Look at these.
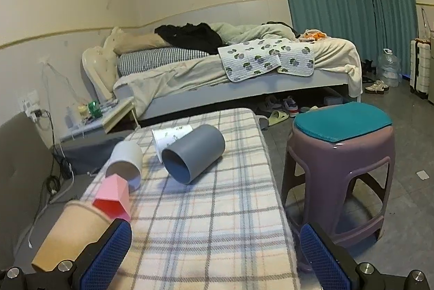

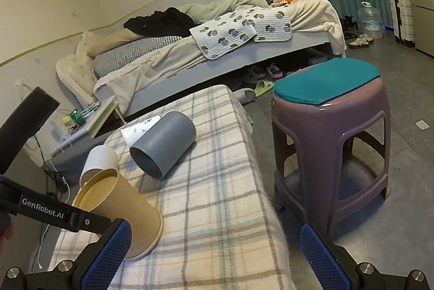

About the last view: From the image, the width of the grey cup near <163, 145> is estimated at 70mm.
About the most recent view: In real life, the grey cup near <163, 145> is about 120mm long.
